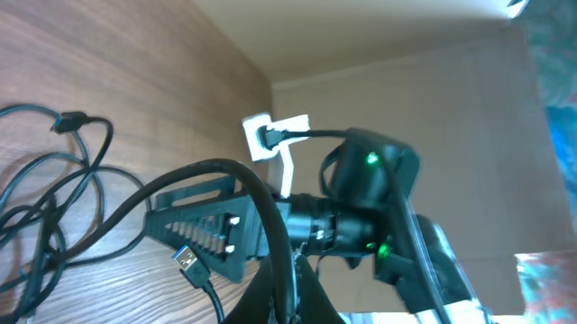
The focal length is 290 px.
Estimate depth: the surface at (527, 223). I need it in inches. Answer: It's about 30.1in away.
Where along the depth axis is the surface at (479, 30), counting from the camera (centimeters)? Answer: The depth is 82.8cm.
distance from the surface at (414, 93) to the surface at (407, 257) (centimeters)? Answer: Straight line: 76.1cm.
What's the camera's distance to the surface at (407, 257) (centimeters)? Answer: Looks like 24.4cm.
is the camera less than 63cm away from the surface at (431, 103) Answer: no
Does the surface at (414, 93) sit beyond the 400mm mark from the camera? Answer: yes
